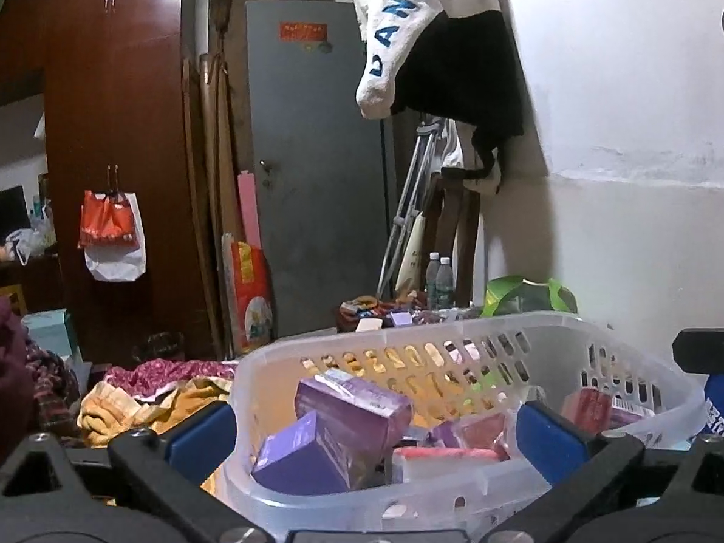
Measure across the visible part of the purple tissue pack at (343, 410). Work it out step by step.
Actual size ≈ 7.3 cm
Edge pixels: (297, 390), (402, 436)
Size in the image = √((402 − 297)² + (436 − 390)²) = 115 px
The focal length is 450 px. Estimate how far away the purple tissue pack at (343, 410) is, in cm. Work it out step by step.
Depth = focal length × actual size / size in the image = 450 × 7.3 / 115 = 28.6 cm
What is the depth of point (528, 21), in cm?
104.7
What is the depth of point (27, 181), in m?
2.116
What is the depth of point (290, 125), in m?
2.379
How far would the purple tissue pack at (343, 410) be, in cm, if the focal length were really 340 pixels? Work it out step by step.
Depth = focal length × actual size / size in the image = 340 × 7.3 / 115 = 21.6 cm
